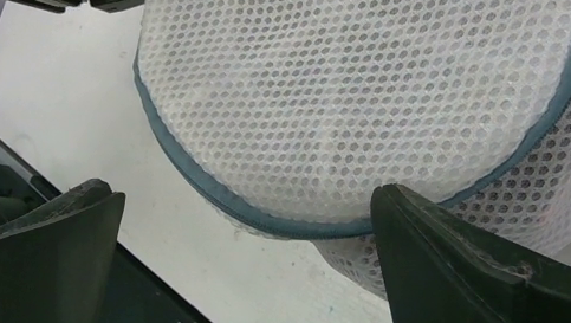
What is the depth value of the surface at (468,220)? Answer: Approx. 15.3 cm.
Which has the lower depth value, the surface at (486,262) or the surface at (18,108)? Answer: The surface at (486,262).
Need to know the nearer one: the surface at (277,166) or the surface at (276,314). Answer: The surface at (277,166).
